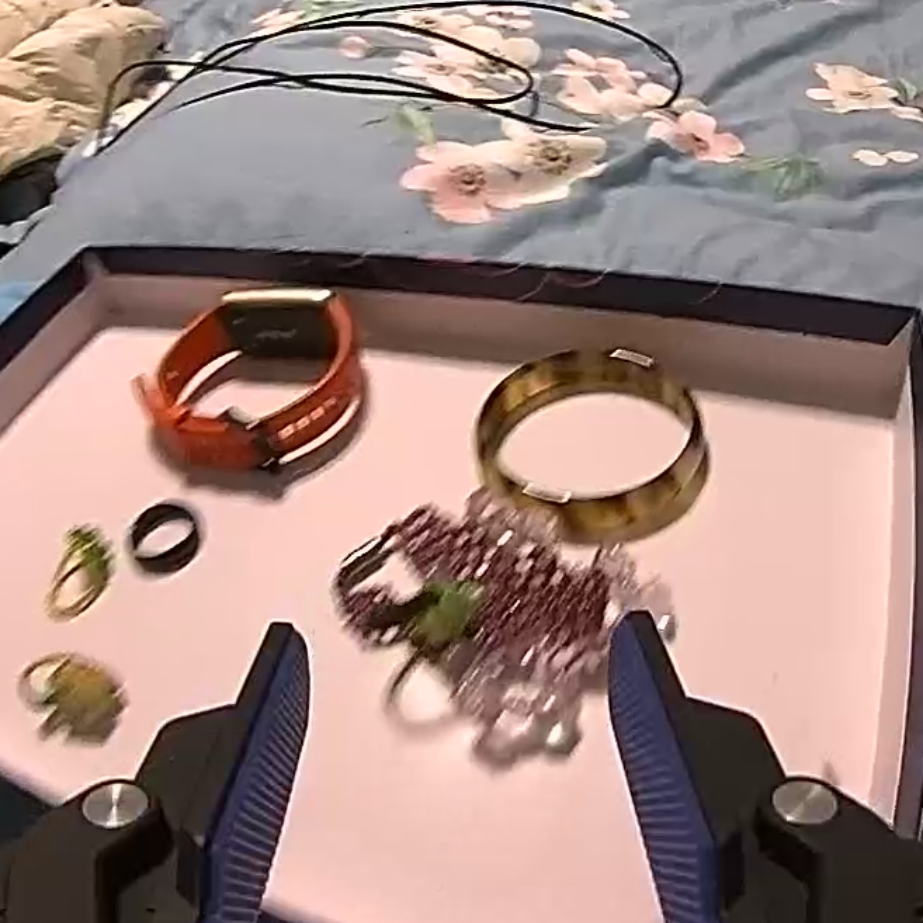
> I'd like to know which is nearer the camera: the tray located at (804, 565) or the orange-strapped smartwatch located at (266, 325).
The tray
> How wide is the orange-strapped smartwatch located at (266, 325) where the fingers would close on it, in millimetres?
69mm
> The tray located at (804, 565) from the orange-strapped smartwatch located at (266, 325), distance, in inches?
7.1in
